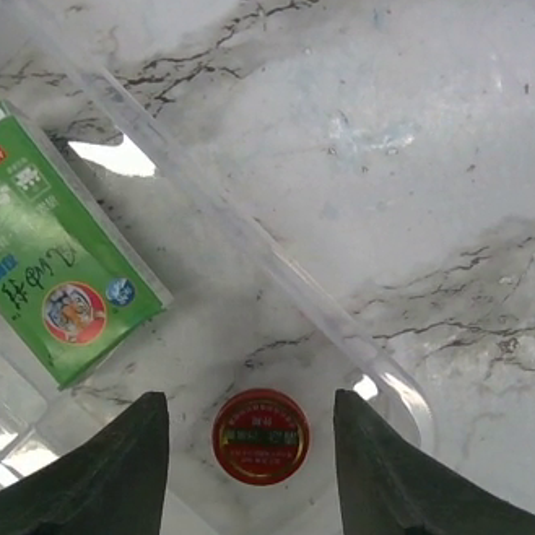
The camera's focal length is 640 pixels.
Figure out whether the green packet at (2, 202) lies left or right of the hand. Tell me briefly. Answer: Left for the green packet.
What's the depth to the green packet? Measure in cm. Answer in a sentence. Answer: It's 14.5 centimetres away.
